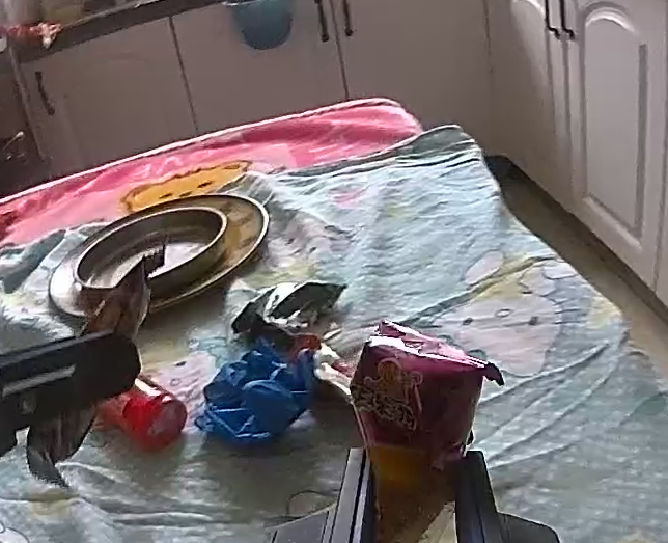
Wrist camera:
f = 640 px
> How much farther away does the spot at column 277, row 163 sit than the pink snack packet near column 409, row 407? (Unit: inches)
23.3 inches
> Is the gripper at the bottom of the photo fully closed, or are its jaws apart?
Its jaws are apart
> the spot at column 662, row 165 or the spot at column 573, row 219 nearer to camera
The spot at column 662, row 165
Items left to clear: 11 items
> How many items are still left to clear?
11 items
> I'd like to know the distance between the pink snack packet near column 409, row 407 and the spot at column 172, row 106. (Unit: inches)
64.1 inches
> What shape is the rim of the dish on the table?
The rim of the dish is round.
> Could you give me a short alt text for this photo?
Robot gripper over a cluttered, cloth-covered table
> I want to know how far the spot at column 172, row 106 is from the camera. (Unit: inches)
63.4 inches
